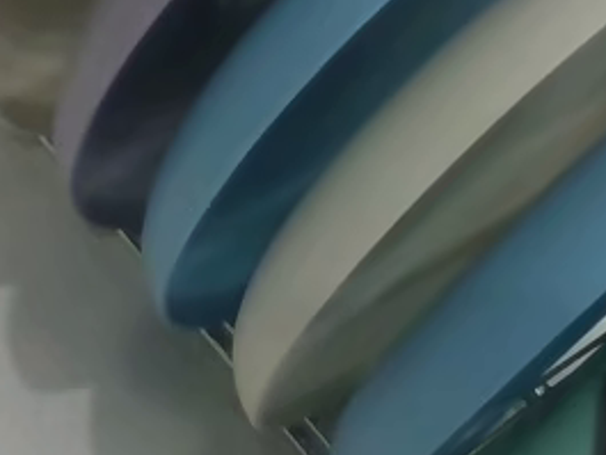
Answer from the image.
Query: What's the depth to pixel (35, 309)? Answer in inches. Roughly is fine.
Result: Pixel (35, 309) sits about 18 inches away.
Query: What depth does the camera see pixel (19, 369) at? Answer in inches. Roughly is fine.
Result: Approximately 17 inches.
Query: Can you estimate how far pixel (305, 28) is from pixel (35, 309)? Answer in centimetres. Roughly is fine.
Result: Just about 17 centimetres.
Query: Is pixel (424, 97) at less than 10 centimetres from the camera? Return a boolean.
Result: False
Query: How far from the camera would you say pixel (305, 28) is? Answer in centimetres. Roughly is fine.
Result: 32 centimetres from the camera.
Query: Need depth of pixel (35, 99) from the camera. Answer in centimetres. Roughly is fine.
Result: It's 44 centimetres away.
